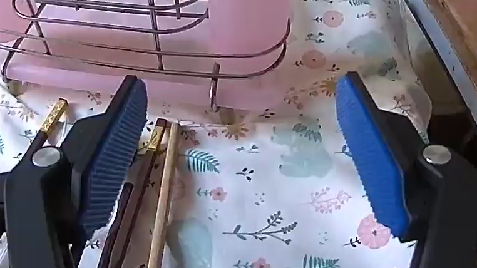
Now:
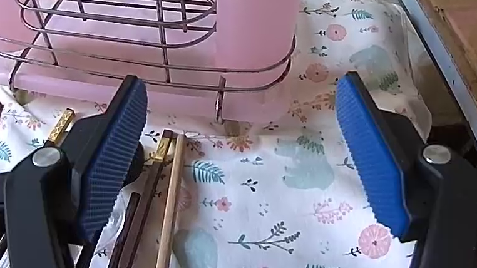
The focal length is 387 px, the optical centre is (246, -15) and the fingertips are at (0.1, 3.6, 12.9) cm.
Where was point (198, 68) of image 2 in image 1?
[191, 54]
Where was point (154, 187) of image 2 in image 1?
[147, 177]
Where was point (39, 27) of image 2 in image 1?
[31, 16]
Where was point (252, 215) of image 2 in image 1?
[248, 205]
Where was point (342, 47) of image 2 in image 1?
[339, 34]
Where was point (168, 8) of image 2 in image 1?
out of view
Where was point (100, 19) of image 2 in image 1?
[93, 7]
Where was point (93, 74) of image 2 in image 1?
[86, 62]
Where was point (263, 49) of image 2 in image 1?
[257, 33]
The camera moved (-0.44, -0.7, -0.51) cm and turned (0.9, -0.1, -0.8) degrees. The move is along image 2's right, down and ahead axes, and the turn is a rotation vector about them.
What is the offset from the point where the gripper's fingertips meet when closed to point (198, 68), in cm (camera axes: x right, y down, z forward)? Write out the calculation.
Match in image 1: (191, 54)
Lens distortion: small
With the camera's turn undone = (191, 54) rotated by (-0.9, 0.1, 0.8) degrees = (191, 59)
Disparity in y = 59 − 68 = -9 px, too small to triangulate
Depth ≈ 25.9 cm
Right of the camera ≈ -3.3 cm
Down from the camera ≈ 5.7 cm
Offset = (right, down, depth) − fingertips = (-3.3, 5.7, 25.9) − (0.1, 3.6, 12.9) = (-3.4, 2.1, 13.0) cm
Between the fingers? no
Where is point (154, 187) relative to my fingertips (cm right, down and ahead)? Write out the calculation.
Match in image 1: (147, 177)
Lens distortion: significant, but it mostly cancels in the depth
With the camera's turn undone = (147, 177) rotated by (-0.9, 0.1, 0.8) degrees = (144, 183)
Disparity in x = 144 − 154 = -10 px
Pixels from centre = 144 − 246 = -102 px
Depth = (focal length × move right − pixels from centre × move ahead) ÷ disparity = (387 × (-0.44) − (-102) × (-0.51)) ÷ (-10) = (-170.28 − 52.02) ÷ (-10) = -222.3 ÷ (-10) = 22.2 cm
Right of the camera ≈ -6.0 cm
Down from the camera ≈ 13.2 cm
Offset = (right, down, depth) − fingertips = (-6.0, 13.2, 22.2) − (0.1, 3.6, 12.9) = (-6.1, 9.6, 9.3) cm
Between the fingers? no
